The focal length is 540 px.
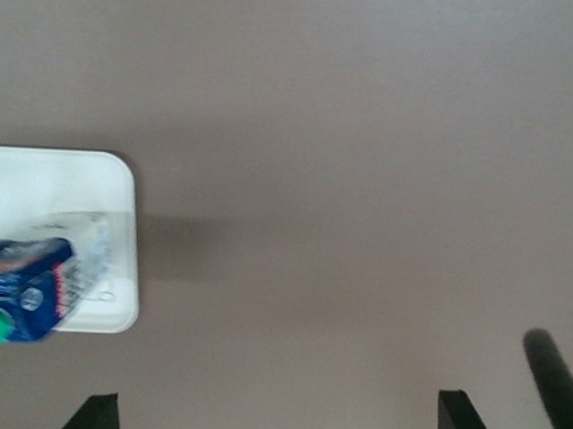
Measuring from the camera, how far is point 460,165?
1.956 ft

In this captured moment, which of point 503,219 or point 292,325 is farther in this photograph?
point 292,325

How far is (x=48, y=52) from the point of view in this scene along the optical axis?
22.60 inches

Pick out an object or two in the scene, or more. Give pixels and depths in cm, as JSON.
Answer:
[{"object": "tray", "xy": [20, 169], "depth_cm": 61.1}]

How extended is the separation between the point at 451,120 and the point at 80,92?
40.2cm

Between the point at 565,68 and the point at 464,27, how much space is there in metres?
0.120

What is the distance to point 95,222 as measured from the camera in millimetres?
608

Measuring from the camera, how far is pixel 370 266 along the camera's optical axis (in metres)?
0.637

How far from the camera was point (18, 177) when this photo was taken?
61.4 centimetres

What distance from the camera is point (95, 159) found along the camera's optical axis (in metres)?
0.604

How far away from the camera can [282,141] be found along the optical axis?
0.595 meters

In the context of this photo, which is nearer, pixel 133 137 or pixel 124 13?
pixel 124 13

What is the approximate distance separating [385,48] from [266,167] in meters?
0.182

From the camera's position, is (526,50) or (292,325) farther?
(292,325)

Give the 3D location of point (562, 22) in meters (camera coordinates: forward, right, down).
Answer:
(0.546, 0.291, -0.202)

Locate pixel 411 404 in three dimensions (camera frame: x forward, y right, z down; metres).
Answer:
(0.694, 0.163, 0.246)

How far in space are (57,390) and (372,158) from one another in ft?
1.615

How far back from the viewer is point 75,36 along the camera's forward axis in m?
0.568
